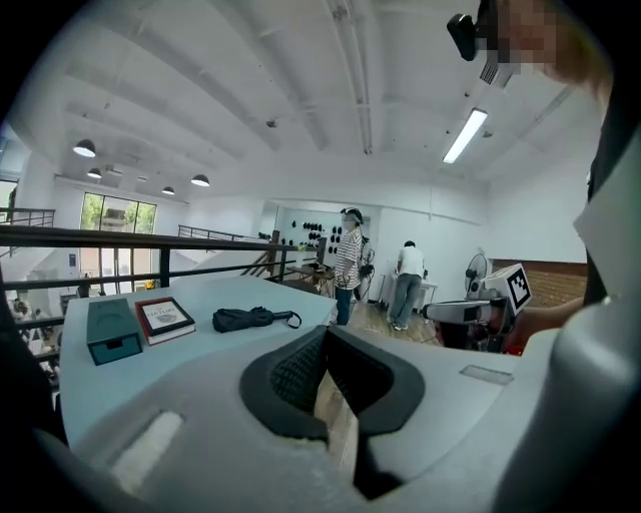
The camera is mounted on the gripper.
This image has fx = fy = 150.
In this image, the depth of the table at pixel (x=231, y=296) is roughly 2.6 feet.
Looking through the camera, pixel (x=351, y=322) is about 7.4 feet away.
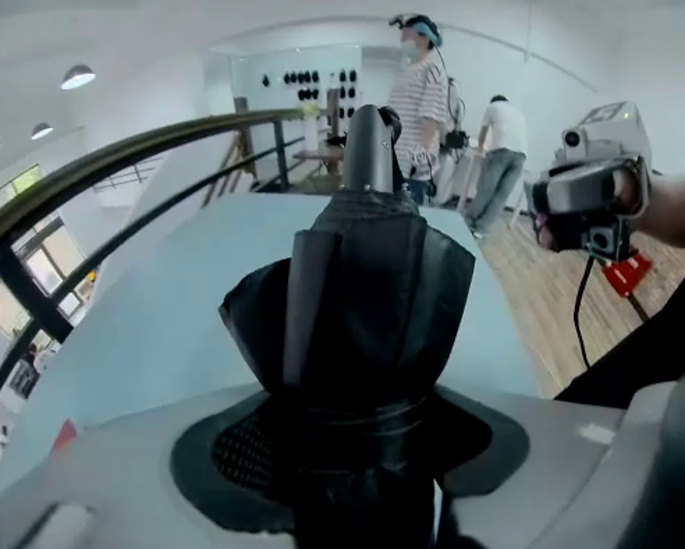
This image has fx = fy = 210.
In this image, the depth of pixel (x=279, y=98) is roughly 11.7 feet.
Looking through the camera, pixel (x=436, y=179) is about 4.3 feet away.
